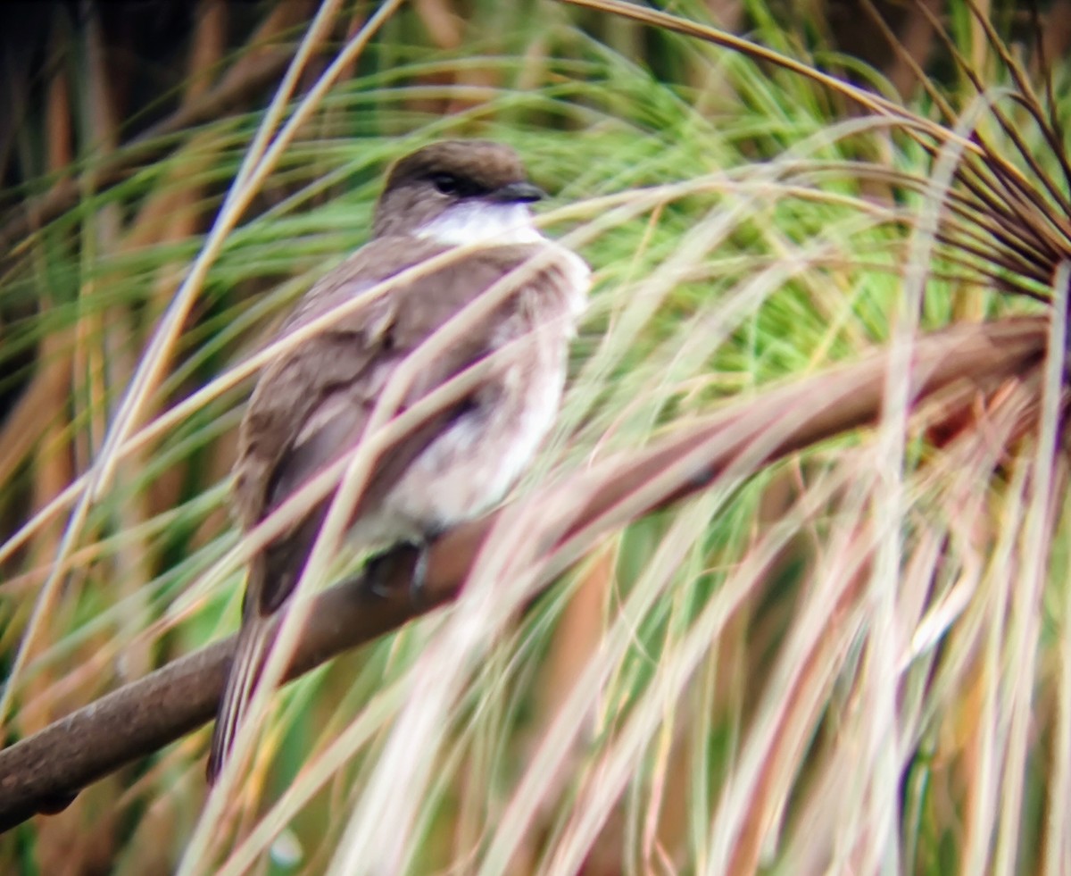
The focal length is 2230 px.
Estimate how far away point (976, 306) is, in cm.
43.6
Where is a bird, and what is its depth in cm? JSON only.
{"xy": [373, 349], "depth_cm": 43.5}
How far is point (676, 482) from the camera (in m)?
0.340
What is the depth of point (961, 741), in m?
0.423
